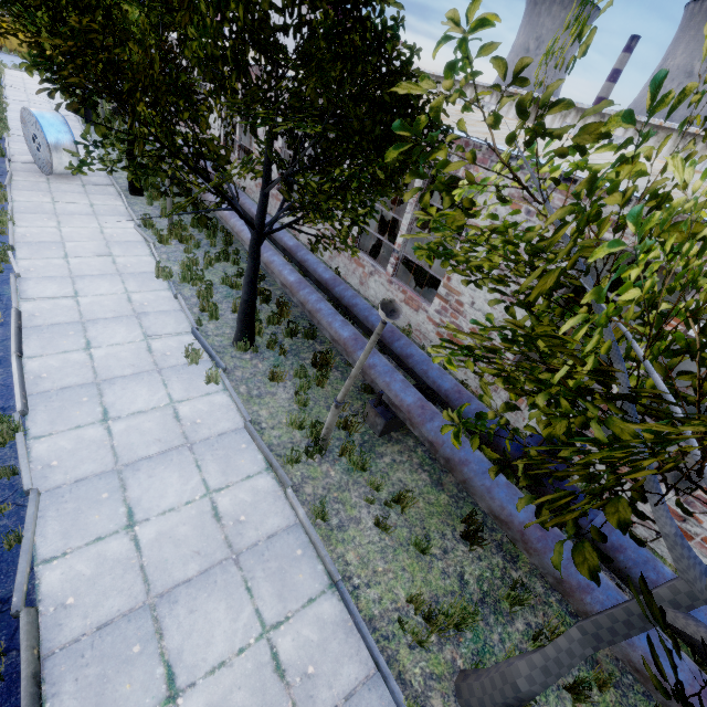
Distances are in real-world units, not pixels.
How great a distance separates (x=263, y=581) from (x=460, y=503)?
138 inches

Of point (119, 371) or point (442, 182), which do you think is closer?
point (442, 182)

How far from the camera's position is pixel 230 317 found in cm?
894

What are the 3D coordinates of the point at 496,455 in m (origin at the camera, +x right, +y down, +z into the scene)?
(1.08, 0.77, 2.67)

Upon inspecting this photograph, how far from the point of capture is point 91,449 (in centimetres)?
542

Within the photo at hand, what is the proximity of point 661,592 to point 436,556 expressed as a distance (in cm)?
337

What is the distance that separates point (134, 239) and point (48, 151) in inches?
208

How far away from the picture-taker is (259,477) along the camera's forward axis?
18.8 ft

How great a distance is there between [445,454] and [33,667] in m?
5.30

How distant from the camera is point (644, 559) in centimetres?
477

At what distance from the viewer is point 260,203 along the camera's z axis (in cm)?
644

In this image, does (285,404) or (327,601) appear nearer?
(327,601)

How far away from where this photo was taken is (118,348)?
7188 mm

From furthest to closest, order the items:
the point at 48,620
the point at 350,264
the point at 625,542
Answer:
1. the point at 350,264
2. the point at 625,542
3. the point at 48,620

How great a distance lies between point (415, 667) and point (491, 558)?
203cm

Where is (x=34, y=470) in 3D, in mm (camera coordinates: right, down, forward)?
(-4494, 1643, 4984)

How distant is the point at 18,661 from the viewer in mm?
3543

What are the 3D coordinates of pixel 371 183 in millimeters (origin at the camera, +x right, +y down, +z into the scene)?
(278, -2584, 5387)

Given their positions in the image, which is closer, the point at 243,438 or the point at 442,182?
the point at 442,182

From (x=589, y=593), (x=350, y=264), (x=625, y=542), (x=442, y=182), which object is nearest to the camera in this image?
(x=442, y=182)

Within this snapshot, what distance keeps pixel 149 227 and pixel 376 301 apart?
786 cm

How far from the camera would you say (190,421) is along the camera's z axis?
20.5ft

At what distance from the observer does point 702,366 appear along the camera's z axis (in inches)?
87.8
